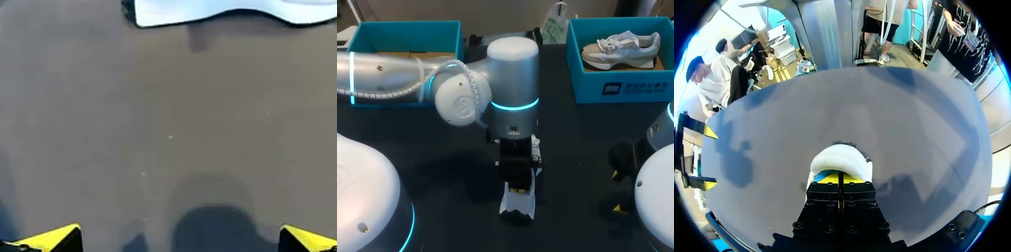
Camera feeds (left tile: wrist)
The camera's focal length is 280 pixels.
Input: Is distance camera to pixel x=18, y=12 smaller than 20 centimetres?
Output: no
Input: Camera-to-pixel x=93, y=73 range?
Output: about 26.0 centimetres
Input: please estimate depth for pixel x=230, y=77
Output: about 23.6 centimetres
